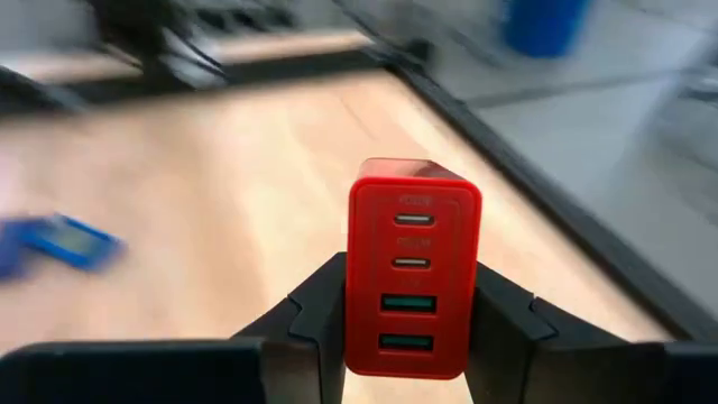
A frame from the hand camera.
Tell me by how much the spot at pixel (63, 306) is farther from the camera than the spot at pixel (311, 314).

22.0 centimeters

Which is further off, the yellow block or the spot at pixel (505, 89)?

not in the image

i need the depth for the spot at pixel (160, 292)

30.2 centimeters

I need the actual distance from the red charger block at pixel (414, 264) to the spot at pixel (383, 315), not the on-screen one.

1.4 centimeters

